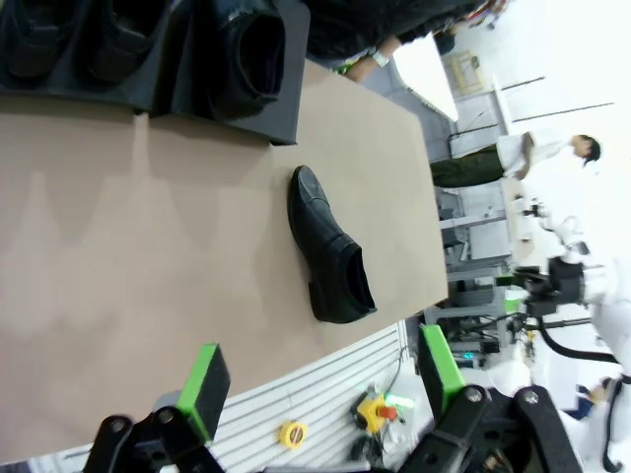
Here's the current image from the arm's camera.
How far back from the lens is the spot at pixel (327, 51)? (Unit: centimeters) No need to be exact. Its depth is about 79 centimeters.
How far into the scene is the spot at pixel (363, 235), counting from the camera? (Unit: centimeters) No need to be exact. Depth: 75 centimeters.
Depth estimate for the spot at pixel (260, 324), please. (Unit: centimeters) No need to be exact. Somewhere near 52 centimeters.
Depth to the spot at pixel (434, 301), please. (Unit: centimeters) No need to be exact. 99 centimeters.
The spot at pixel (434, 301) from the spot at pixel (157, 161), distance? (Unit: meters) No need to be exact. It comes to 0.83 meters.
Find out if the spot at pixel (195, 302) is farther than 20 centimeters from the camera Yes.
